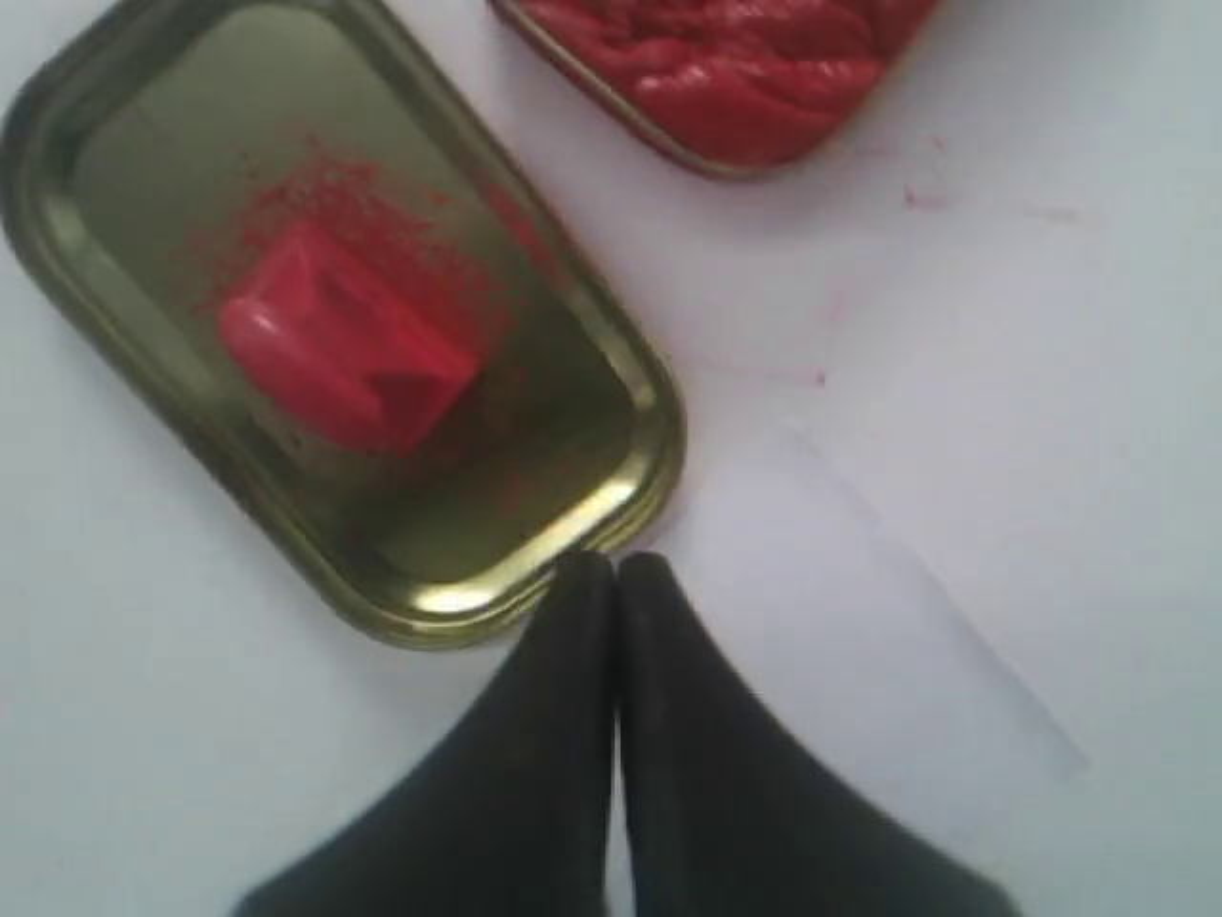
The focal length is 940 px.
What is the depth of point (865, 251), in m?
0.194
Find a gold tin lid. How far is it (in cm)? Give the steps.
Location: (172, 113)
Opposite edges: (178, 436), (511, 158)
Span in the image = √((511 - 178)² + (436 - 158)²) = 434 px
Real span ≈ 9.0 cm
Distance from the camera = focal length · real span / span in the image = 940 · 9.0 / 434 = 19.5 cm
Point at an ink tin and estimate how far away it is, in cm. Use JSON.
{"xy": [747, 67], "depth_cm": 18.1}
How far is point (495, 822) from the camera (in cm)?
7.0
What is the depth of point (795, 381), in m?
0.197
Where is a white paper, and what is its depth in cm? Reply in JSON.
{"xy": [860, 631], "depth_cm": 20.6}
